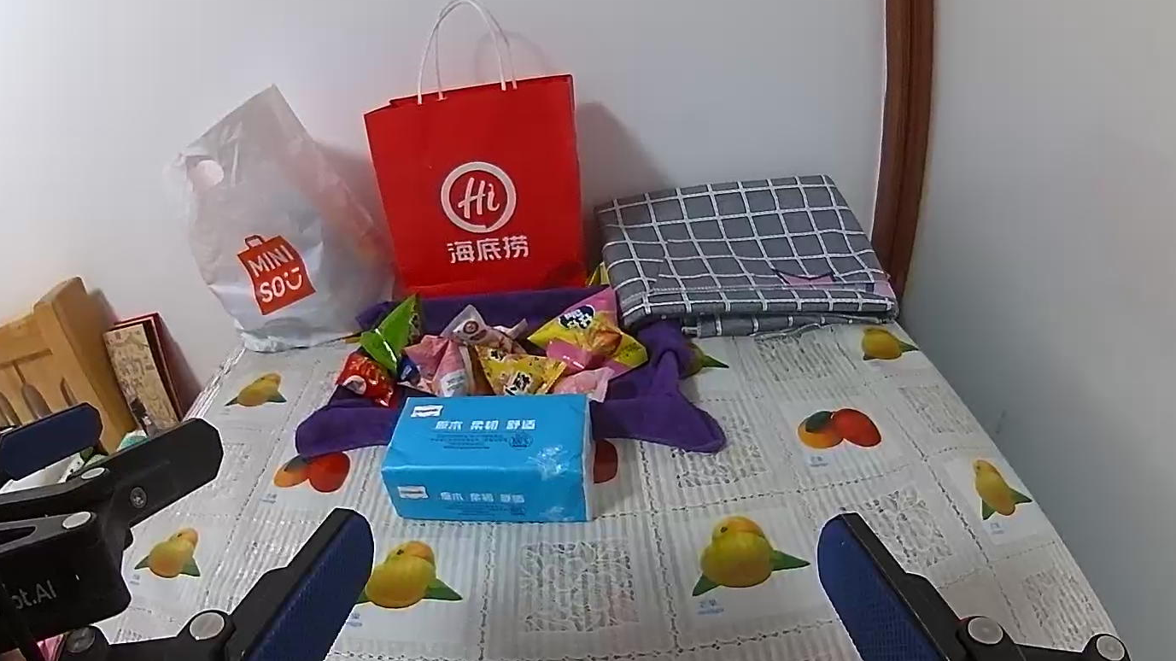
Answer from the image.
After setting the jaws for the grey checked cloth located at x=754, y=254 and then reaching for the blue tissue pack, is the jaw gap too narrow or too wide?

too wide

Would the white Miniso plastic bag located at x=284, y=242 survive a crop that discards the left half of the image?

no

